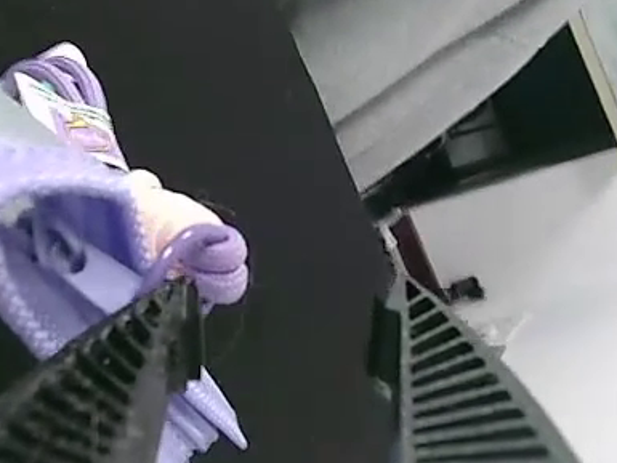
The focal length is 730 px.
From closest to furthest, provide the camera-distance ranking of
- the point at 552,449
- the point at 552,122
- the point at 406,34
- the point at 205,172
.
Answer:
the point at 552,449 → the point at 205,172 → the point at 406,34 → the point at 552,122

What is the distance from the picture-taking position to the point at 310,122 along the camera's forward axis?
582 mm

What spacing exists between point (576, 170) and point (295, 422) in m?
1.53

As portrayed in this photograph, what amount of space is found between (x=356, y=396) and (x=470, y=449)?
1.436 ft

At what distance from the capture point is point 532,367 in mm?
1478

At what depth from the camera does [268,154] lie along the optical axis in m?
0.53

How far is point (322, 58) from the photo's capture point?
75.1cm

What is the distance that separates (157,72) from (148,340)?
1.247 feet

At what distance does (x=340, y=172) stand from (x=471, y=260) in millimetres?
1430

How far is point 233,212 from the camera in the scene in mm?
482

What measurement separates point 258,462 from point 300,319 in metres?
0.10

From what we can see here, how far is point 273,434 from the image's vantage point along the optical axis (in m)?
0.45

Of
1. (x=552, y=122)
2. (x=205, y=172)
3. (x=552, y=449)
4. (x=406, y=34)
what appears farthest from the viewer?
(x=552, y=122)

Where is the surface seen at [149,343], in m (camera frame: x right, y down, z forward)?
(-0.025, 0.017, 0.112)

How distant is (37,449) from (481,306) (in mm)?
1893

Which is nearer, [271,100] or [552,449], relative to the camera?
[552,449]

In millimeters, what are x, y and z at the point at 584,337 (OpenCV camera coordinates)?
(538, 205, 1498)

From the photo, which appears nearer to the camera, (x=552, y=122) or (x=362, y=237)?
(x=362, y=237)

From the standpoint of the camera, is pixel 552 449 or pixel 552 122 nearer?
pixel 552 449

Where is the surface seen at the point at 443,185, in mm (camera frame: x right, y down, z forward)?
(351, -123, 1928)

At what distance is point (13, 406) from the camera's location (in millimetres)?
94

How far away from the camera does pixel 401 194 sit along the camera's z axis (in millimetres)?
1981

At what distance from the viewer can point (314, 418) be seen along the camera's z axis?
0.49 meters
